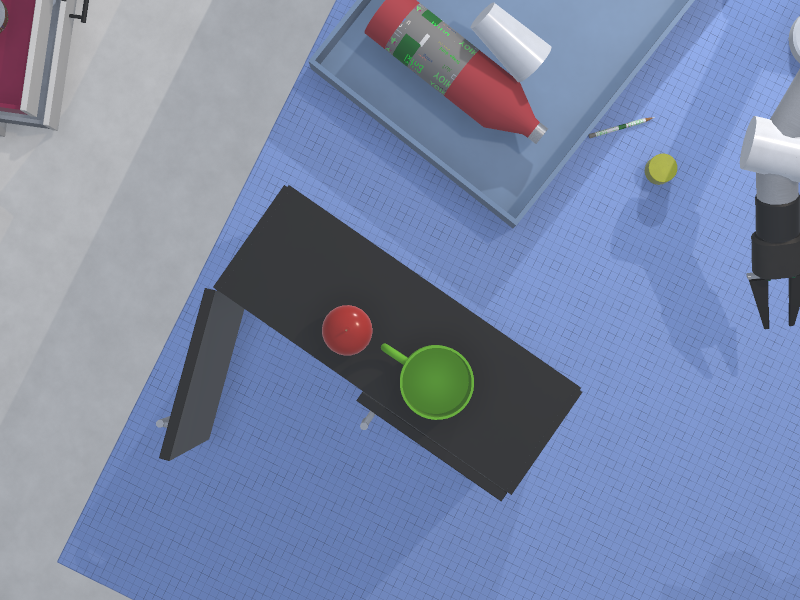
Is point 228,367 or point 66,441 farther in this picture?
point 66,441

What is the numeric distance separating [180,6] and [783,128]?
64.07 inches

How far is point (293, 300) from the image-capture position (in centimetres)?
209.8

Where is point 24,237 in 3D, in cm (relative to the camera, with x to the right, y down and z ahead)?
(-78.5, -13.1, 342.3)

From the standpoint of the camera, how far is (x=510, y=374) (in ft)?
6.874

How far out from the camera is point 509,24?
2.424m

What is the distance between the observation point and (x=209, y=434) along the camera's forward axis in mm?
2513

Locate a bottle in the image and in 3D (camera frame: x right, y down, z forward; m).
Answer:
[454, 67], at (0.082, -0.348, 2.454)

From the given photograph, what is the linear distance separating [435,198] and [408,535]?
52.3 centimetres

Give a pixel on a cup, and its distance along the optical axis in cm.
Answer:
(510,41), 242.4 cm

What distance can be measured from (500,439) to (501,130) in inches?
23.44

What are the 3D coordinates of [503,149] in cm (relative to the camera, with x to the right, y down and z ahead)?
(16.0, -23.3, 253.9)

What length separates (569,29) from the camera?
2.543 m

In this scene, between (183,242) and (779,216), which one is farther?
(183,242)

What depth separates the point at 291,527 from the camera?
2.530 meters

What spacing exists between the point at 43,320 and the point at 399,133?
4.069ft

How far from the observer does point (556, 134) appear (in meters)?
2.539

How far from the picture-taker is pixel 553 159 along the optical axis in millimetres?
2539

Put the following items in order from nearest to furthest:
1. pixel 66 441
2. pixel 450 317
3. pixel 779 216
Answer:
pixel 450 317, pixel 779 216, pixel 66 441
